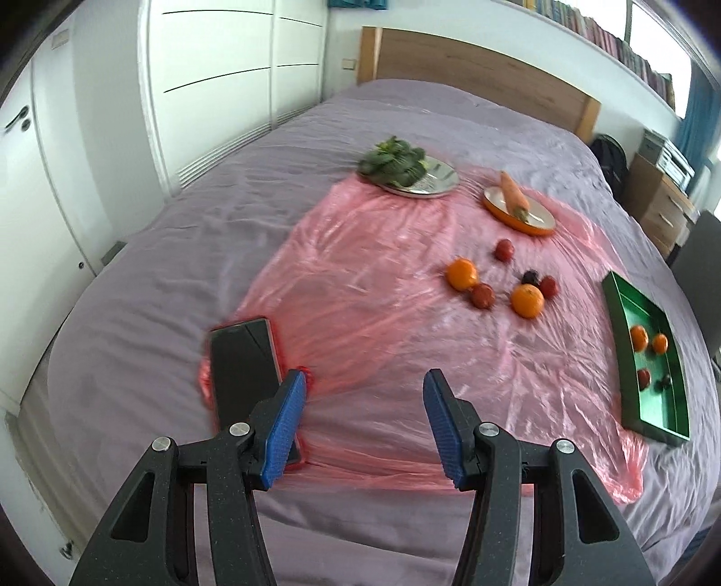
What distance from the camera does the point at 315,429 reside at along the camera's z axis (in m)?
0.223

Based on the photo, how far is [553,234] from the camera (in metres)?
0.453

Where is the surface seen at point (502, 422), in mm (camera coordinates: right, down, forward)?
(134, 112, 222)

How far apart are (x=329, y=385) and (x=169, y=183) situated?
0.888 meters

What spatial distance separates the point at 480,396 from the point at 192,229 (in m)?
0.447

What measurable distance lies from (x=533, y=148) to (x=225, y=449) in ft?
4.433

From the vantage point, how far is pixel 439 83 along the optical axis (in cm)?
120.8

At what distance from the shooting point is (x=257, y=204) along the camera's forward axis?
40.4 cm

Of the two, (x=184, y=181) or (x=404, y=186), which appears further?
(x=184, y=181)

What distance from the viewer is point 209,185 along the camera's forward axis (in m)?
0.455

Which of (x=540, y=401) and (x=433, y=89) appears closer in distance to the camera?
(x=540, y=401)

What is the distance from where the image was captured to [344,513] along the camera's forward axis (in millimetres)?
177

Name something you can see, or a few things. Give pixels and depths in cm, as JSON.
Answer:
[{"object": "pink plastic sheet", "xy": [360, 280], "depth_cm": 31.5}, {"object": "phone", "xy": [245, 374], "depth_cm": 24.4}, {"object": "silver plate", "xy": [439, 180], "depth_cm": 54.1}]

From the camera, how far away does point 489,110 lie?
1.025 meters

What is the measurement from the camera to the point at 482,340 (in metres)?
0.282

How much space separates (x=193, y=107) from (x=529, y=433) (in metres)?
1.163

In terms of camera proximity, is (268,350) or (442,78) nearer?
(268,350)

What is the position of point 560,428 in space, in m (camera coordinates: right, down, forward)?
(0.210, 0.131, 0.214)
